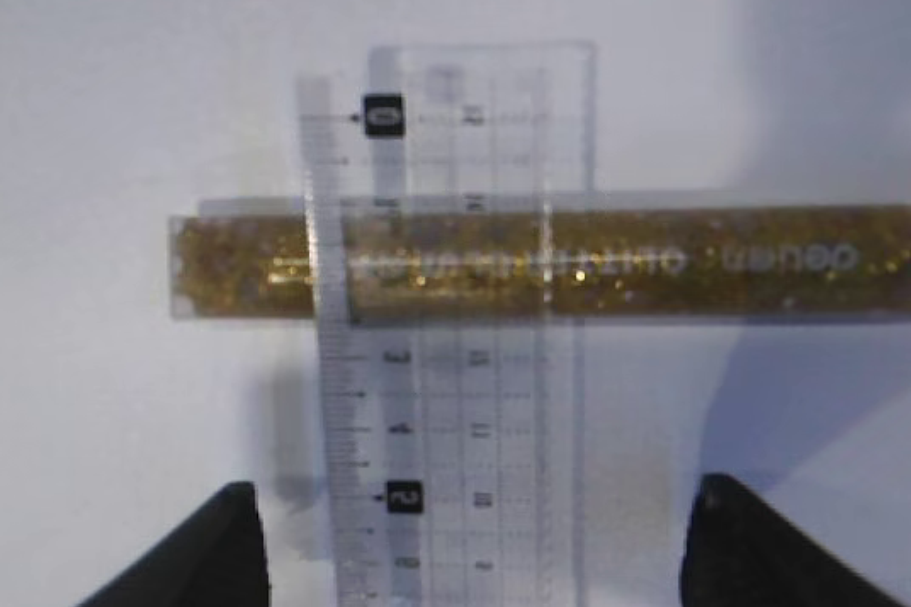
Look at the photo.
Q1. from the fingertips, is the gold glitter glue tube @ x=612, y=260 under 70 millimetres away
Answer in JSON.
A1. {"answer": true}

